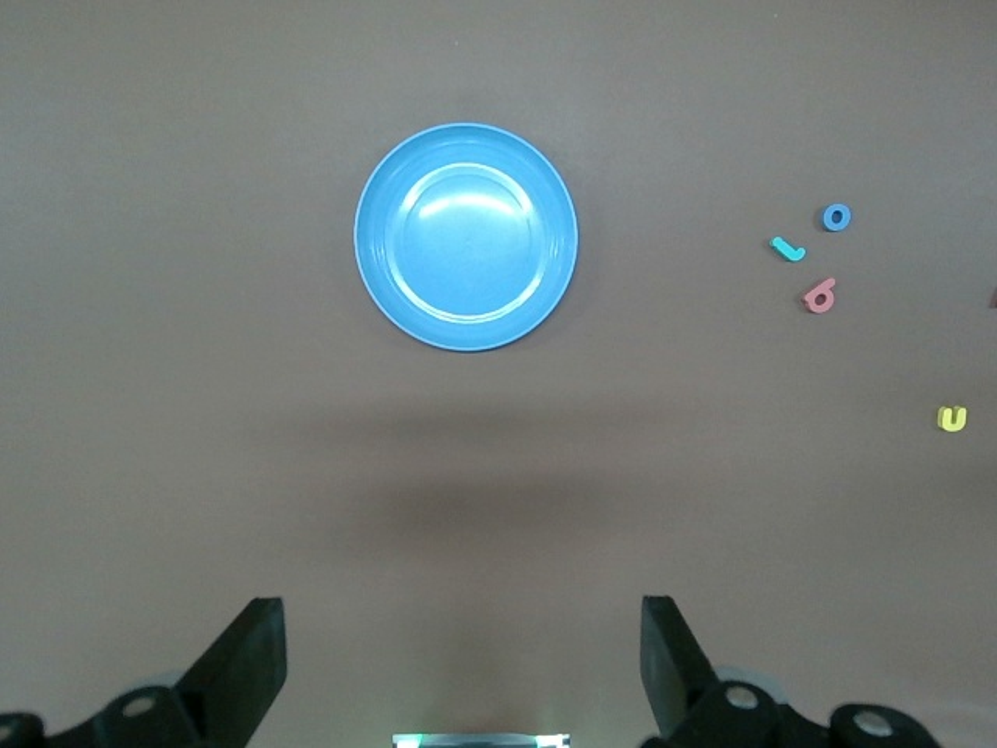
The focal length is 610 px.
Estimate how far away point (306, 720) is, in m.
0.650
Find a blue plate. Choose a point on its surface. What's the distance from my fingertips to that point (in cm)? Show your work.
Where the fingertips would meet: at (465, 609), depth ~ 16.4 cm
Blue plate: at (465, 232), depth ~ 55.4 cm
Forward = object depth - fingertip depth = 55.4 - 16.4 = 39.0 cm
Right of the fingertips ~ -2.5 cm
Down from the fingertips ~ -19.8 cm
Distance = sqrt(forward**2 + right**2 + down**2) = sqrt(39.0**2 + (-2.5)**2 + (-19.8)**2) = 43.8 cm
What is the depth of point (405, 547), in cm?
61.4
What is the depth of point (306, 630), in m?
0.629
